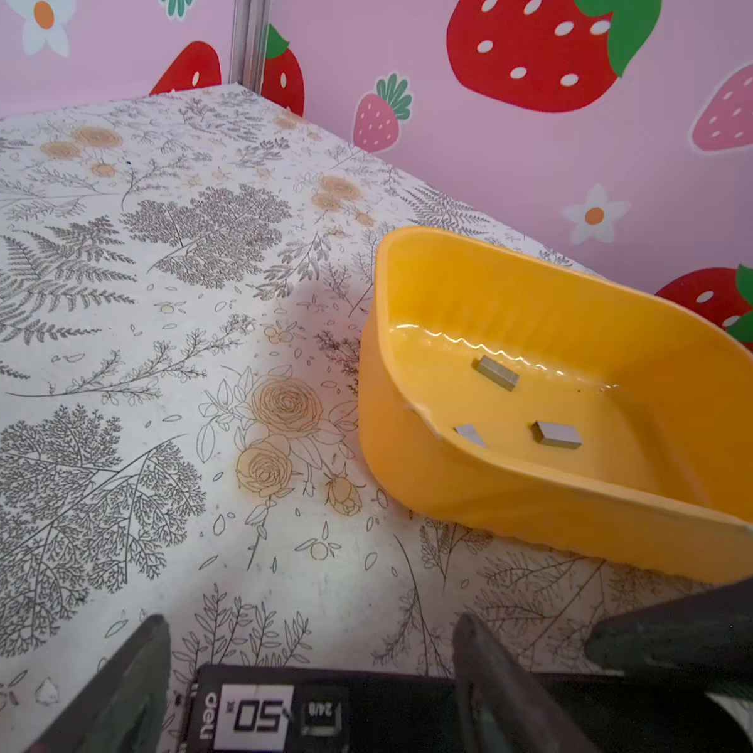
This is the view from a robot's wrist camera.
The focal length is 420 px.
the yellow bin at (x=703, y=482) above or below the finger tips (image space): Above.
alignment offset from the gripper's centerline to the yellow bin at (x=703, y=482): 24.0 cm to the right / 7.3 cm down.
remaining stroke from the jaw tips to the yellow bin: 14.4 cm.
